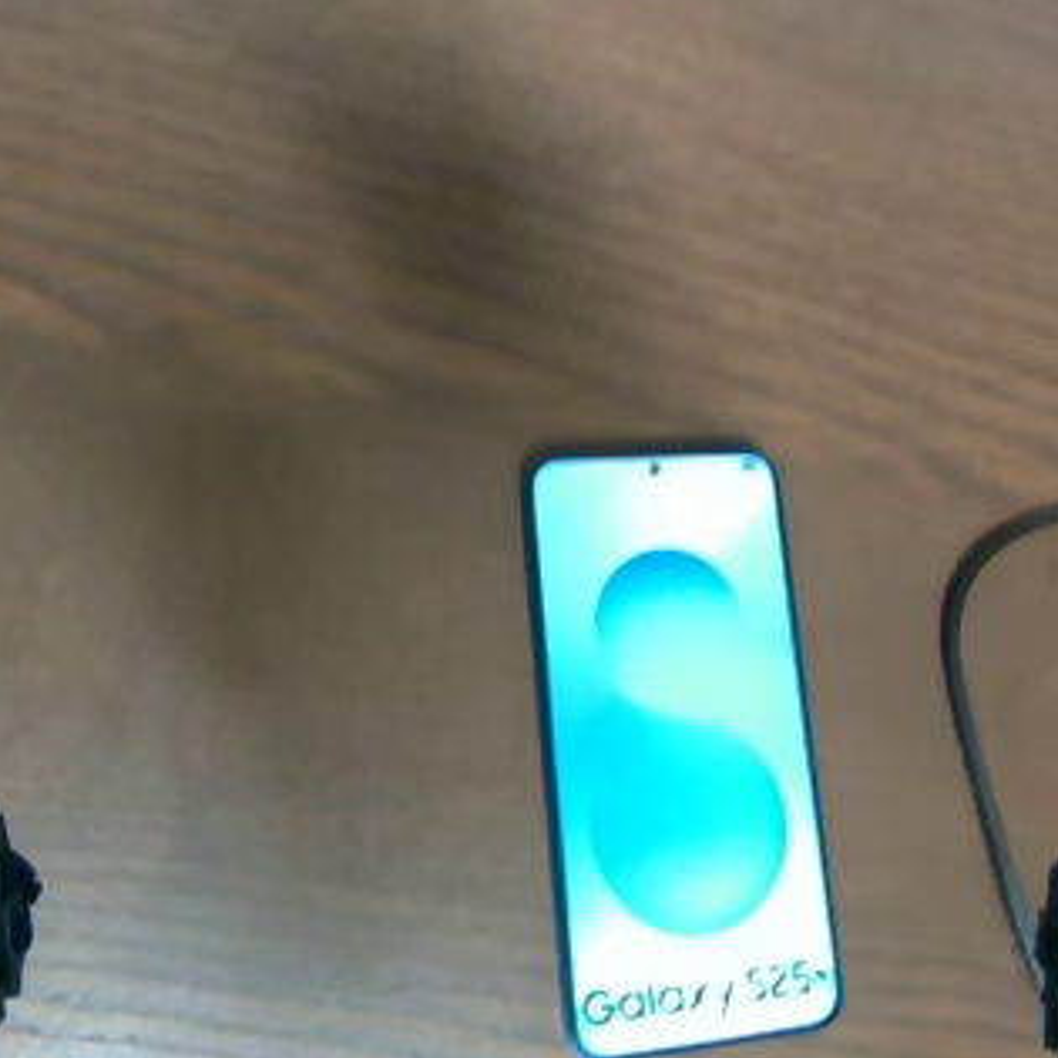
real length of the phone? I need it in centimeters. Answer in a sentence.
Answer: In real life, the phone is about 15.5 cm long.
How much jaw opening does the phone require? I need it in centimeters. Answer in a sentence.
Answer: From the image, the width of the phone is estimated at 7.3 cm.
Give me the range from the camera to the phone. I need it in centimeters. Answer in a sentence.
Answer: The phone has a depth from the camera of 28.7 cm.
